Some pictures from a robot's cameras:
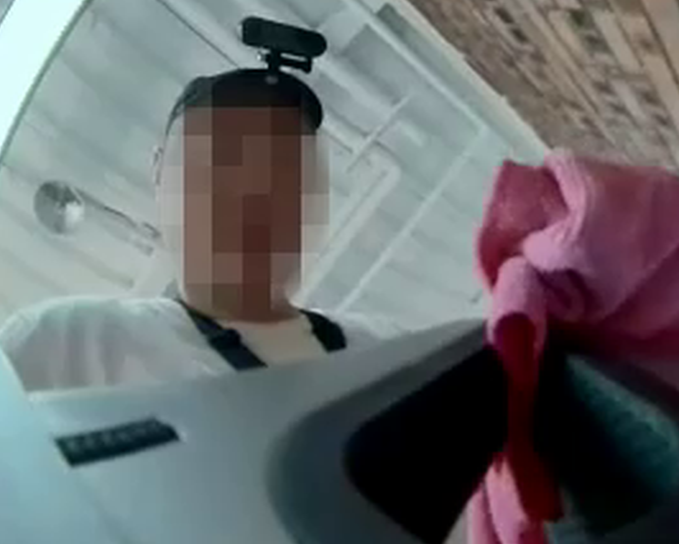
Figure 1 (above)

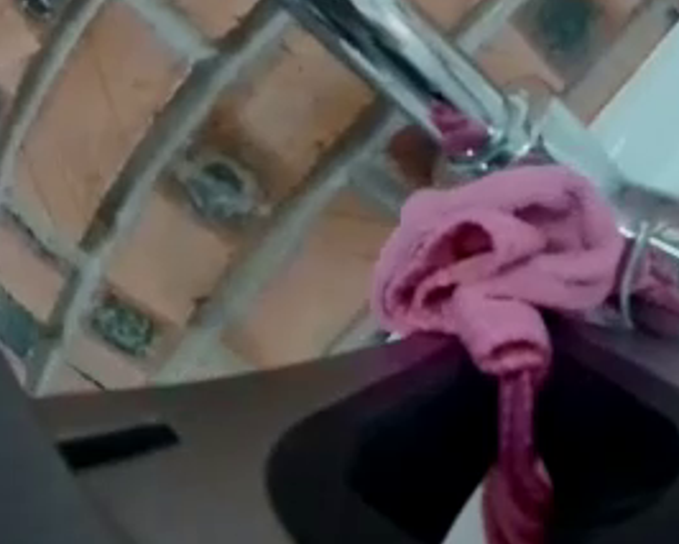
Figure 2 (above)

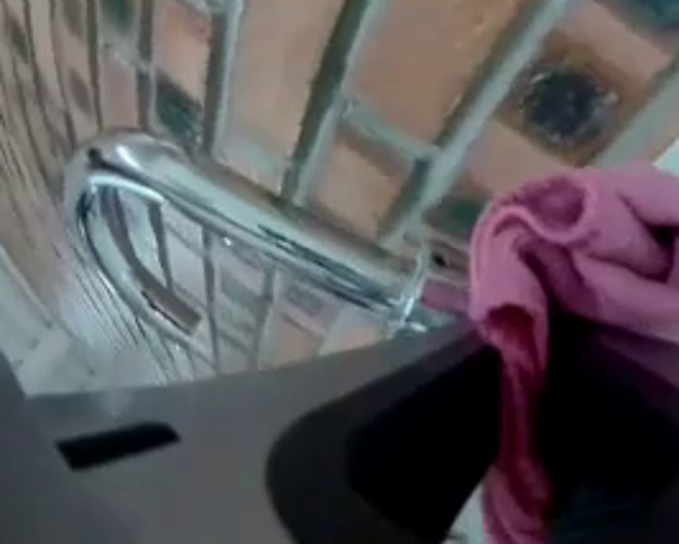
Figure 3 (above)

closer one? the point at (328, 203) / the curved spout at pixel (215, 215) curved spout at pixel (215, 215)
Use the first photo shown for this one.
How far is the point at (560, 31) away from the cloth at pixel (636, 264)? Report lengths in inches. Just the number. 25.8
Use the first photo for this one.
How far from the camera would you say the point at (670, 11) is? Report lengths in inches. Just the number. 9.9
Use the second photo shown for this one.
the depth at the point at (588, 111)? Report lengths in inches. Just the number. 5.8
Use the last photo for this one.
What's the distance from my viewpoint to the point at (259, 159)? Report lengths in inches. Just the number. 9.4
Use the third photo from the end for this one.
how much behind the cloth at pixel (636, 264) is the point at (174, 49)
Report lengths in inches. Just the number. 54.2
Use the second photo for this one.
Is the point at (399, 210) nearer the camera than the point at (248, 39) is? no
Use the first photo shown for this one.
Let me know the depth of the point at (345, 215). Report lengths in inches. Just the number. 67.1
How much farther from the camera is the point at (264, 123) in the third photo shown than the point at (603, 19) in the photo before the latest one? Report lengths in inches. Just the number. 3.7
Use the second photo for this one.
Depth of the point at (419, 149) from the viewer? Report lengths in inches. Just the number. 6.4
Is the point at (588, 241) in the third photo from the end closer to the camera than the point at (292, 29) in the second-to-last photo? yes
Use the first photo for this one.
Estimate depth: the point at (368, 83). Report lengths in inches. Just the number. 54.0
